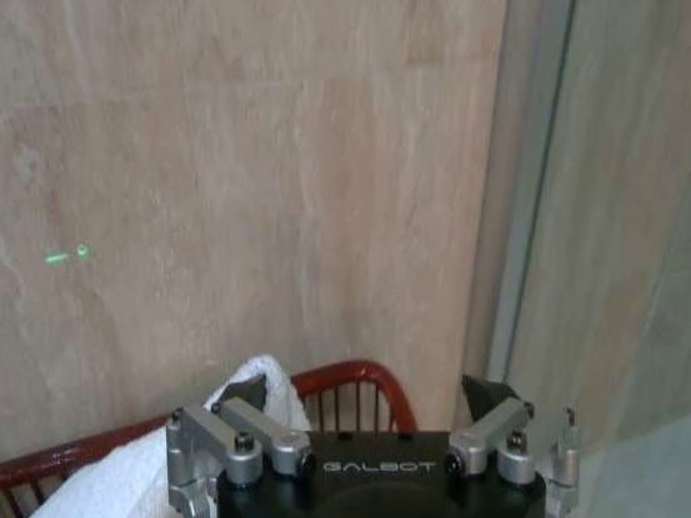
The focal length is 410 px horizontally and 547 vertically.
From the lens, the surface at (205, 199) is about 31.6 centimetres away.
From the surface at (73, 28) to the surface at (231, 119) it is 10.4 centimetres.
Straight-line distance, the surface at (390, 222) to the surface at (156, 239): 19.9 centimetres.
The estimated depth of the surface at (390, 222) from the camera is 37.6 centimetres.
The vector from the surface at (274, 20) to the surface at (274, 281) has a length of 16.0 centimetres.
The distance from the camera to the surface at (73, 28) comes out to 25.3 centimetres.
